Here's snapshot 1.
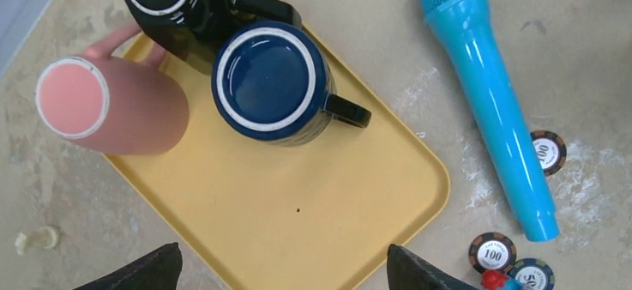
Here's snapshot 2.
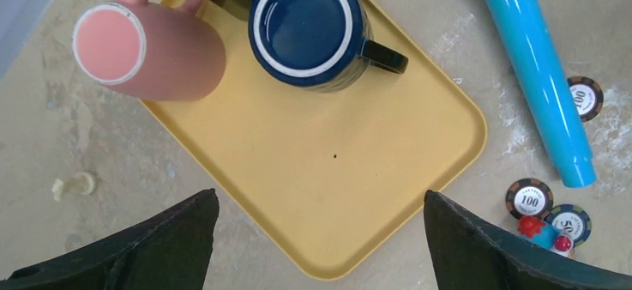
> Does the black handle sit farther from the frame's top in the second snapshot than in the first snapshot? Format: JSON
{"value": "no"}
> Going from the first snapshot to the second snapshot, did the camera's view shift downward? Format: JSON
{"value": "yes"}
